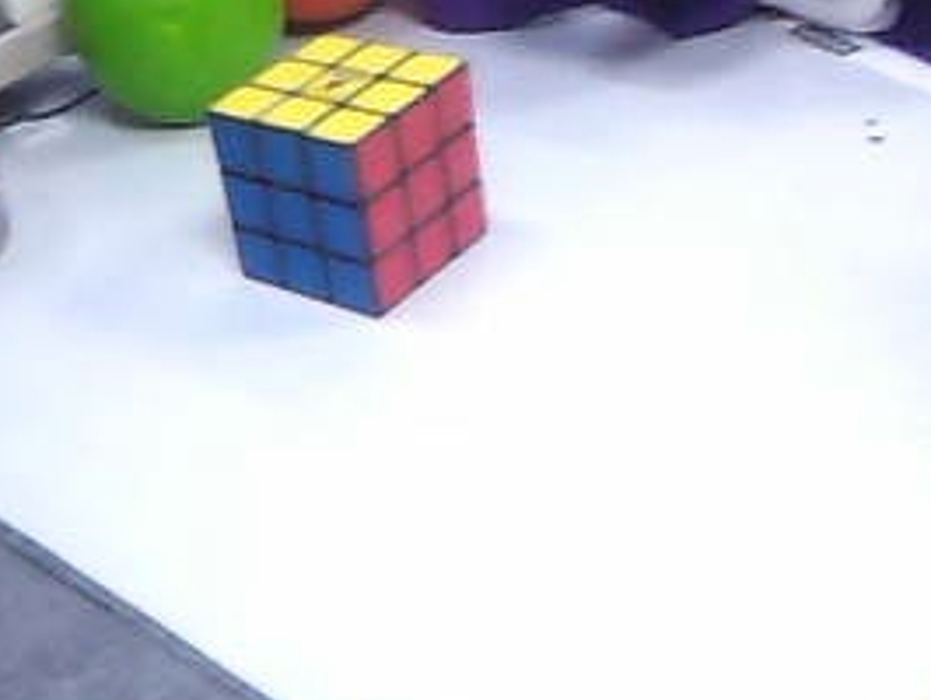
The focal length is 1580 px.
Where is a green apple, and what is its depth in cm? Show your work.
Pixel: (173, 5)
Endpoints: (64, 7), (281, 7)
Span in pixels = 281 - 64 = 217 px
Physical span ≈ 7.7 cm
Depth = focal length * physical span / span in pixels = 1580 * 7.7 / 217 = 56.1 cm
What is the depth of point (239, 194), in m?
0.480
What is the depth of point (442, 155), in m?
0.471
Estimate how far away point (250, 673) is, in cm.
36.5
